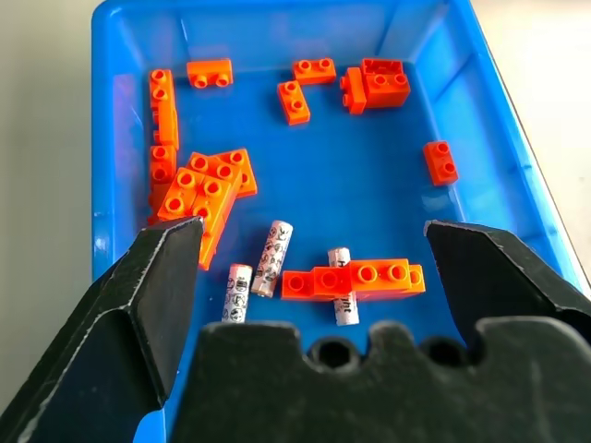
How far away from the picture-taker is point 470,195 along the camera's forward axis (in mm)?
233

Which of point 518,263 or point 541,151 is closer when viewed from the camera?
point 518,263

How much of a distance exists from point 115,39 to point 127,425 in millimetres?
213

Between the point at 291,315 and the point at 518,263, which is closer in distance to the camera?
the point at 518,263

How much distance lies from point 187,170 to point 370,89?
5.34 inches

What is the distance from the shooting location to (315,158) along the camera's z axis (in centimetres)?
24.8

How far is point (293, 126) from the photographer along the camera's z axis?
254 millimetres

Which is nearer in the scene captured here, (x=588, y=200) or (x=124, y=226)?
(x=124, y=226)

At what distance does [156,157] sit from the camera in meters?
0.222

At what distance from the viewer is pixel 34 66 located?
0.250 m

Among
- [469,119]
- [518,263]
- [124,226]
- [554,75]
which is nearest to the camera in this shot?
[518,263]

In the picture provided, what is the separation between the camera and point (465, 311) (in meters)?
0.081

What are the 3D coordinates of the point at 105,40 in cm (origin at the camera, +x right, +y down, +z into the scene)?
(-10.1, -9.9, 19.6)

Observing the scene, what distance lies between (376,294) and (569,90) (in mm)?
255

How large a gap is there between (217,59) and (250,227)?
0.118 metres

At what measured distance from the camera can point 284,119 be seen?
0.255 m

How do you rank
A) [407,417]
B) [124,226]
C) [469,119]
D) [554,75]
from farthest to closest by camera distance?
[554,75] → [469,119] → [124,226] → [407,417]

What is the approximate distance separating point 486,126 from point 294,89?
0.411ft

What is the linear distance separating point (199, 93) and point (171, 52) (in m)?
0.031

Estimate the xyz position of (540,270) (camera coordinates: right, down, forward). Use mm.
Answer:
(44, 9, 64)

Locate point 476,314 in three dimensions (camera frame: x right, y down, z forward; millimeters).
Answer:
(39, 20, 77)

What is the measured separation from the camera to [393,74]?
0.844ft

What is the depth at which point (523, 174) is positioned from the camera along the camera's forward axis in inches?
7.49
